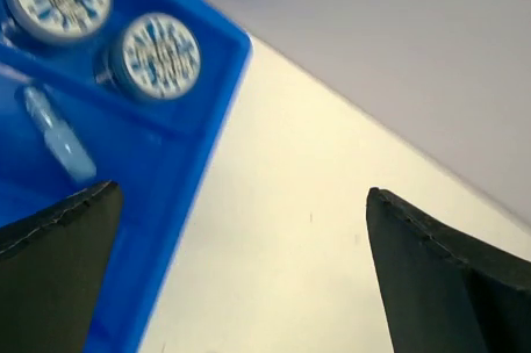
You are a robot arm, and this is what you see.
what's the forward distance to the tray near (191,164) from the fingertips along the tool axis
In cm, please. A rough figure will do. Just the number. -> 13
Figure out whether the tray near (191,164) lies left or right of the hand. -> left
